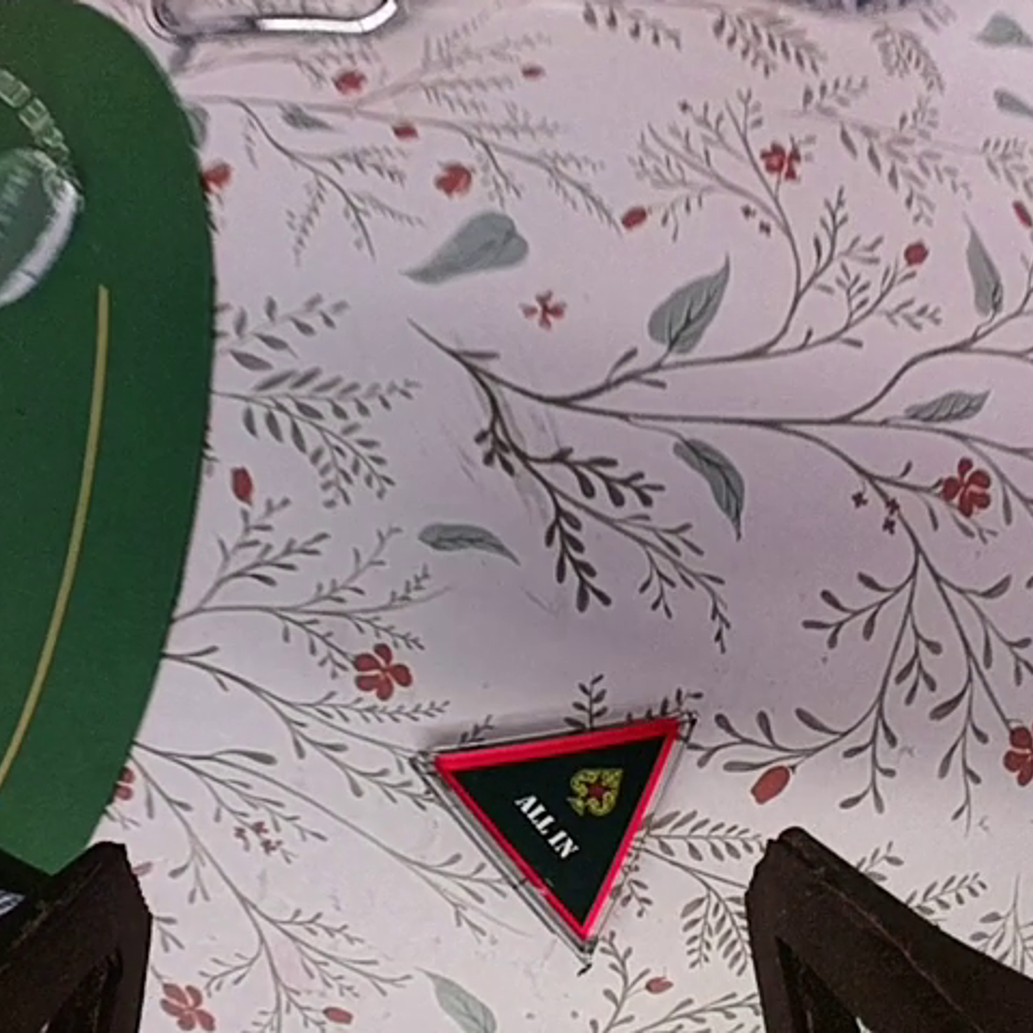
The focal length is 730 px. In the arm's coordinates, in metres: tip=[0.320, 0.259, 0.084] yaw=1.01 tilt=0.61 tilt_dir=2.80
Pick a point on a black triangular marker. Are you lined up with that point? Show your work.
Black triangular marker: pixel (560, 801)
Going straight down, the gripper lands at: (495, 776)
Offset right in the image: about 0.015 m
Offset up in the image: about -0.006 m
Image right, in the arm's axes = (cos(yaw), sin(yaw)) = (cos(1.01), sin(1.01)) = (0.532, 0.847)
Image up, in the arm's axes = (-sin(yaw), cos(yaw)) = (-0.847, 0.532)
Move = offset right * image right + offset up * image up = 0.015 * (0.532, 0.847) + (-0.006) * (-0.847, 0.532) = (0.013, 0.010) m
New position = tip + move = (0.320, 0.259) + (0.013, 0.010) = (0.333, 0.269) m
Length of the move = sqrt(0.013^2 + 0.010^2) = 0.016 m
Lined up (within 0.02 m)? 0.016 < 0.02, so yes
